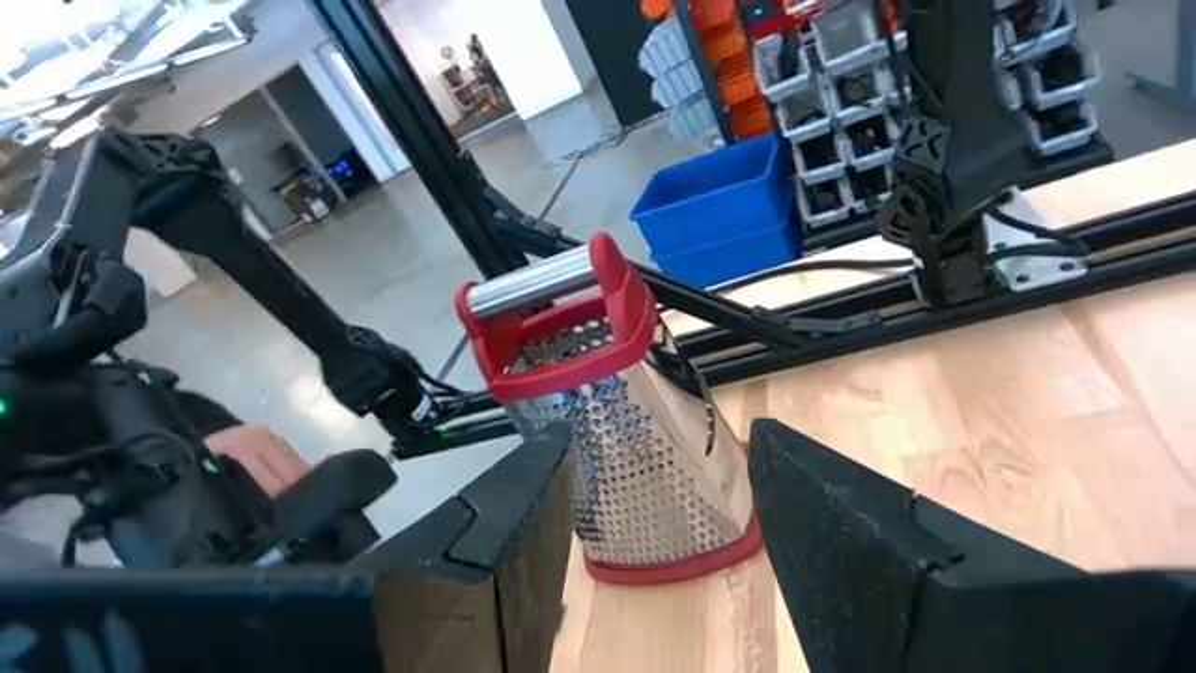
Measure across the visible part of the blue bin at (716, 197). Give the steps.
Real size ≈ 54.7 cm
Opposite edges: (635, 220), (784, 177)
Size in pixels = √((784 - 635)² + (220 - 177)²) = 155 px
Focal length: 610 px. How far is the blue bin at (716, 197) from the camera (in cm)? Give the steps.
Depth = focal length · real size / size in pixels = 610 · 54.7 / 155 = 215.3 cm
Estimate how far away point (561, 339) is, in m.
0.435
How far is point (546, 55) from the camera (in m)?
4.788
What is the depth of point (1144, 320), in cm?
42.4
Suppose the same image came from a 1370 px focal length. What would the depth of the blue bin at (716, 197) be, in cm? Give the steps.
Depth = focal length · real size / size in pixels = 1370 · 54.7 / 155 = 483.5 cm
